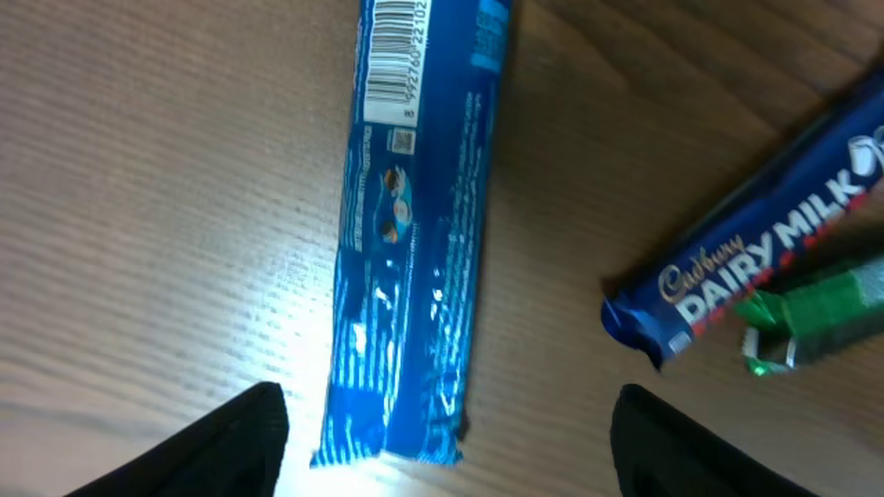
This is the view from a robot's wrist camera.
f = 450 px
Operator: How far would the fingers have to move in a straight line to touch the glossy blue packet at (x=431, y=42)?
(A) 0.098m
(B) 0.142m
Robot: (A) 0.098m
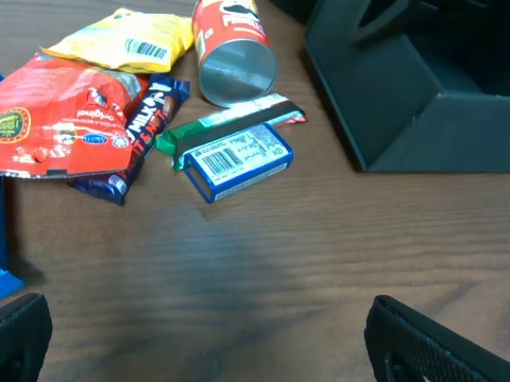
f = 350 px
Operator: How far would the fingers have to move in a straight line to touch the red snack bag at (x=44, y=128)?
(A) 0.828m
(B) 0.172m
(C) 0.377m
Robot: (B) 0.172m
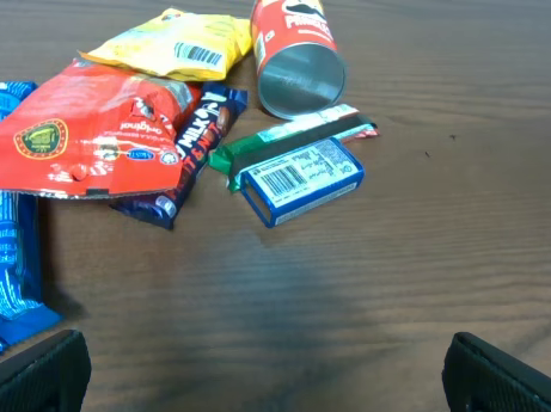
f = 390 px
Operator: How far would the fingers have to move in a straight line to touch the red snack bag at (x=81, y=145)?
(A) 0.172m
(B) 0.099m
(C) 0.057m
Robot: (A) 0.172m
